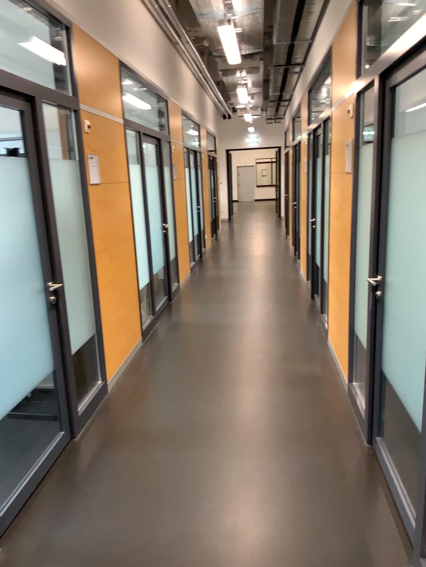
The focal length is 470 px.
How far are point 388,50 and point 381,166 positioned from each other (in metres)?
0.57

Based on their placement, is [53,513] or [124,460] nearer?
[53,513]

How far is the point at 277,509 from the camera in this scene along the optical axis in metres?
2.27

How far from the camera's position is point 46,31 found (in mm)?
3451

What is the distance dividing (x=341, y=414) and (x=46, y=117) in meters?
2.63

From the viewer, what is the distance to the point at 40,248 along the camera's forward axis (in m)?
2.65

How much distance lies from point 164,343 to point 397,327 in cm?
262

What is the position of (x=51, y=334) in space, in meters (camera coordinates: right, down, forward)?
(-0.95, 0.34, 2.79)

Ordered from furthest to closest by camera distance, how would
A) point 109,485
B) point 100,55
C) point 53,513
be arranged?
point 100,55, point 109,485, point 53,513

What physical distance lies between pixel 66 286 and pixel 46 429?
0.96 metres

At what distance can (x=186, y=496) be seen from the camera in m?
2.39

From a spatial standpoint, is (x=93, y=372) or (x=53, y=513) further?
(x=93, y=372)

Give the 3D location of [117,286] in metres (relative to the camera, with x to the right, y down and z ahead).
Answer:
(-0.81, 0.07, 4.03)

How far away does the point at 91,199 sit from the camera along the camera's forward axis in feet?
11.4

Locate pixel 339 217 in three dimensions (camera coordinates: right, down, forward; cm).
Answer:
(90, -43, 332)

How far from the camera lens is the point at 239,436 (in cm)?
292

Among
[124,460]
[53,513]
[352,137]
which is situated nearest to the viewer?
[53,513]

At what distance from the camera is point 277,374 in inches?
149

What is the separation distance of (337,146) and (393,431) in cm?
191

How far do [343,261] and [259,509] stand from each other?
1.73 metres

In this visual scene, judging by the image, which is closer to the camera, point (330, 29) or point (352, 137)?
point (352, 137)

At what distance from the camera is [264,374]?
3803mm

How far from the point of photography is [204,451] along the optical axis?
2771 mm
